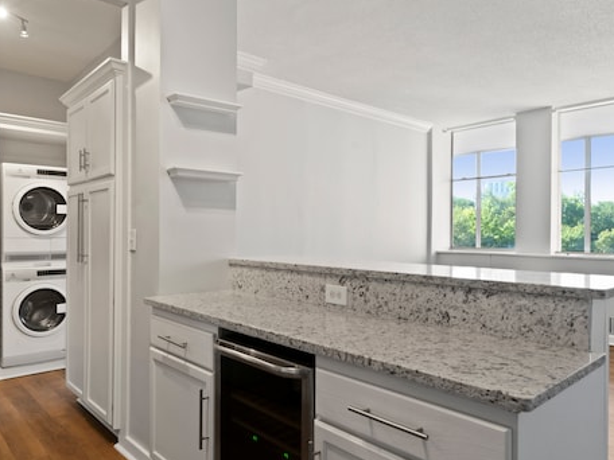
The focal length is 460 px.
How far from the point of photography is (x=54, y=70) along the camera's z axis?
4.36 m

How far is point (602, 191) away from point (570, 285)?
500cm

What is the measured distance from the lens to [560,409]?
117cm

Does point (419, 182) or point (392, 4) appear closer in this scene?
point (392, 4)

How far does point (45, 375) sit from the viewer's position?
3.90m

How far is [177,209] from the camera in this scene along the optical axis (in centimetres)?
241

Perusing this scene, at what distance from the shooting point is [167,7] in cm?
240

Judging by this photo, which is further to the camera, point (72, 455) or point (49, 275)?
point (49, 275)

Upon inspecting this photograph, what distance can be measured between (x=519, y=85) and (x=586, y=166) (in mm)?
1505

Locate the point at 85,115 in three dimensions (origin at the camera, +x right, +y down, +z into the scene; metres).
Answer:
(-1.41, -0.73, 2.97)

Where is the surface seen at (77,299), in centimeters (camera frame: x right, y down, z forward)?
(-155, 47, 313)

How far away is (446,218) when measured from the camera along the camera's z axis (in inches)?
284

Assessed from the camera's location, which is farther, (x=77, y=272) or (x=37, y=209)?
(x=37, y=209)

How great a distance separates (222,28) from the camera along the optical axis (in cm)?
263

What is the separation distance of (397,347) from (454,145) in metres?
6.39

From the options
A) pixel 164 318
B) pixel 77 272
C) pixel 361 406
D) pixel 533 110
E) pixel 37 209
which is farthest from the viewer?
pixel 533 110

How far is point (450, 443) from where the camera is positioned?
1.08 m

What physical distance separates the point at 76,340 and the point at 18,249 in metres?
1.15

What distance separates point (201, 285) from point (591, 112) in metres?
5.33

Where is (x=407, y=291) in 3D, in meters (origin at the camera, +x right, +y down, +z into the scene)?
(0.38, 0.23, 1.77)

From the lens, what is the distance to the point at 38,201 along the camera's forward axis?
3.92 m

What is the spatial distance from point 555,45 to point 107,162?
11.9 feet

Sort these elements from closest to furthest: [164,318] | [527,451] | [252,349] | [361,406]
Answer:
[527,451] < [361,406] < [252,349] < [164,318]
